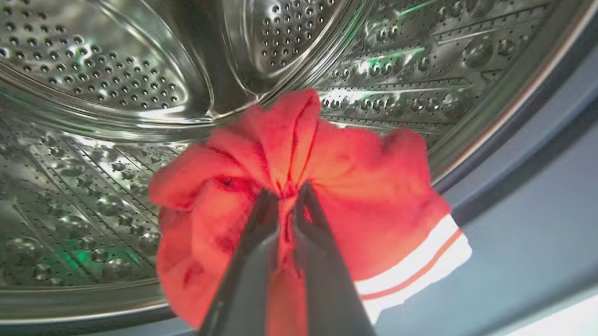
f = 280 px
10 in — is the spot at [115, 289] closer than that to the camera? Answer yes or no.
yes

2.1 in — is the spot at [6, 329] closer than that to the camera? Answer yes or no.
no

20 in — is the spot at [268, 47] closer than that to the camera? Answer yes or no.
yes

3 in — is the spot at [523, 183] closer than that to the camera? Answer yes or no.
no

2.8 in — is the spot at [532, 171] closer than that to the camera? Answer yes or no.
no

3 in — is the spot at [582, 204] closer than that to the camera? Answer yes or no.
no

